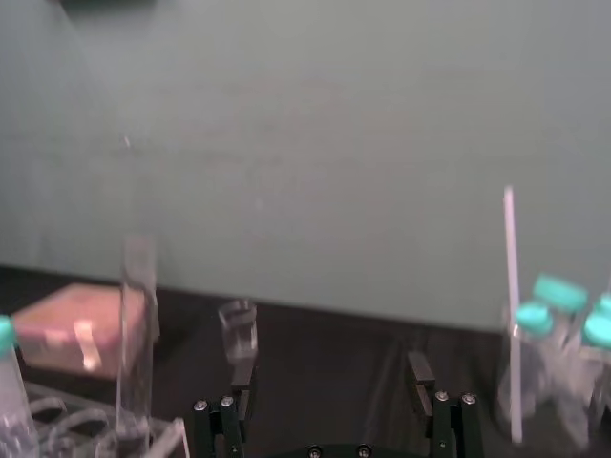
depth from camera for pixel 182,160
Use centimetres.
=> 81.7 cm
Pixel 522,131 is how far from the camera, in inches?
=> 24.1 in
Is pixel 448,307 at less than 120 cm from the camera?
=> Yes
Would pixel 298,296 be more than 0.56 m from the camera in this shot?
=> Yes
